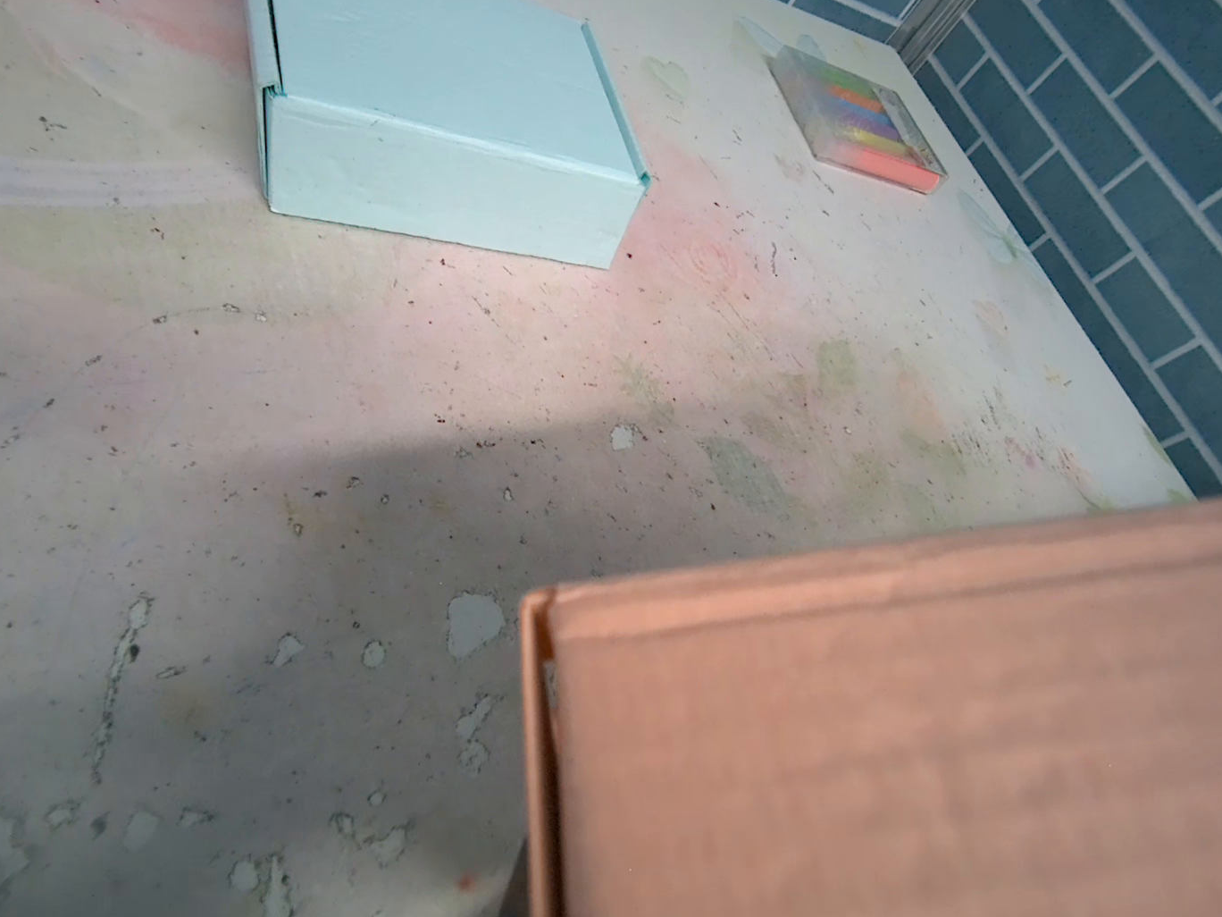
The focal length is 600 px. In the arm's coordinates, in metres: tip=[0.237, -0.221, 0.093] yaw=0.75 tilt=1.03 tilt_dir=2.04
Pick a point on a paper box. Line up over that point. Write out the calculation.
Paper box: at (442, 122)
Spot straight below the gripper: (560, 859)
Gap right in the picture ≈ -0.029 m
Gap up in the picture ≈ 0.223 m
Picture right, in the arm's axes = (cos(yaw), sin(yaw)) = (cos(0.75), sin(0.75)) = (0.732, 0.682)
Picture up, in the arm's axes = (-sin(yaw), cos(yaw)) = (-0.682, 0.732)
Move = gap right × picture right + gap up × picture up = -0.029 × (0.732, 0.682) + 0.223 × (-0.682, 0.732) = (-0.173, 0.143) m
Target = tip + move = (0.237, -0.221) + (-0.173, 0.143) = (0.064, -0.078) m
Length of the move = √((-0.173)² + 0.143²) = 0.224 m
Lined up before the move (within 0.02 m)? 0.224 ≥ 0.02, so no
